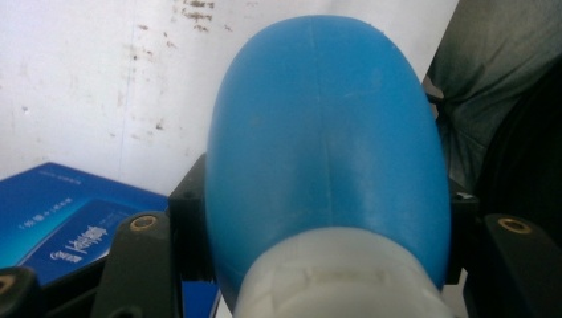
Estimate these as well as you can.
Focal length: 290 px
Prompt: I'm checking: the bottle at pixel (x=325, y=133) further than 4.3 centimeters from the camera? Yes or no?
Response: Yes.

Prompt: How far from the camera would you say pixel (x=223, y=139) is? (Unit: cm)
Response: 7.6 centimeters.

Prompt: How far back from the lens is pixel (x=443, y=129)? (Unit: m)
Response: 0.495 meters.

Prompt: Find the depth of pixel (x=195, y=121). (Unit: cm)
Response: 31.9 centimeters.

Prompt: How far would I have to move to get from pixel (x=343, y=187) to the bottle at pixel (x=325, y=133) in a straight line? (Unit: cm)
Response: 1.4 centimeters.

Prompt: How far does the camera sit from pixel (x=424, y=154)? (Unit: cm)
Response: 7.2 centimeters.

